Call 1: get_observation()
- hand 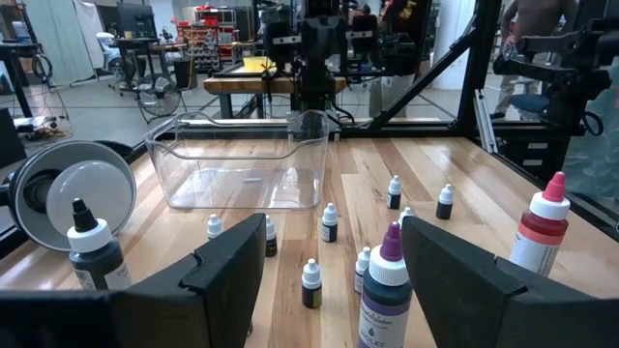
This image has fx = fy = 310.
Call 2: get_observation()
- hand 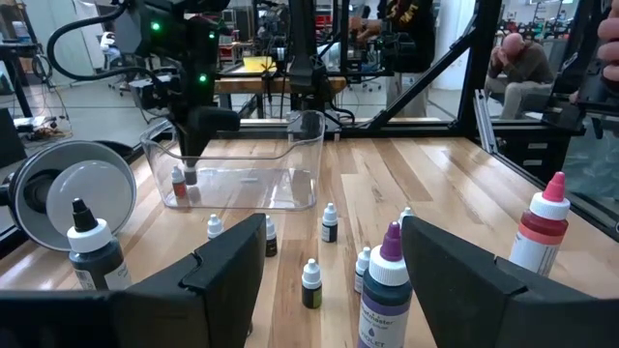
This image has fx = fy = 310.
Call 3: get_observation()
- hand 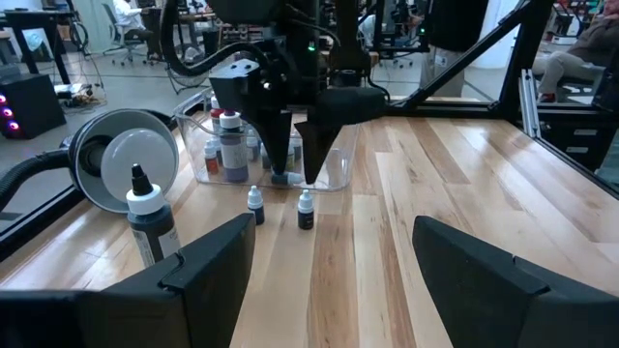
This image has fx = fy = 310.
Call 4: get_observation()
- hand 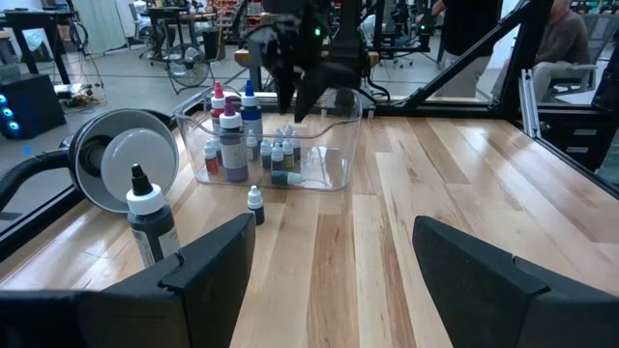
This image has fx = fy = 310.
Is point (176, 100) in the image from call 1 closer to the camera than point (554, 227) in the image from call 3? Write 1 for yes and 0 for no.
0

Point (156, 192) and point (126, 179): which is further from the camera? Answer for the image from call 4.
point (126, 179)

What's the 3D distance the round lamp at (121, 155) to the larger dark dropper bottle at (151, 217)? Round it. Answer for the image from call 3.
15 centimetres

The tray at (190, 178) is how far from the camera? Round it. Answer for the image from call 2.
43 centimetres

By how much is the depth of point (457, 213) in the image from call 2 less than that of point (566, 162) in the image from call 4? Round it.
9 centimetres

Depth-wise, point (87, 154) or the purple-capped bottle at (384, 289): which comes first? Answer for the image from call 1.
the purple-capped bottle at (384, 289)

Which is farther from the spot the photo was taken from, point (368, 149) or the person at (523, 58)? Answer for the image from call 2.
the person at (523, 58)

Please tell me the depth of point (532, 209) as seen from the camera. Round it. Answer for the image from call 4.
40 centimetres

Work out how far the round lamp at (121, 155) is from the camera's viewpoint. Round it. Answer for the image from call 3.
36 centimetres

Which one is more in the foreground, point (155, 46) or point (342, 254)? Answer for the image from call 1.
point (342, 254)

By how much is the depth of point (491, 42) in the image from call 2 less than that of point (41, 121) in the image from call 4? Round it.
258 centimetres

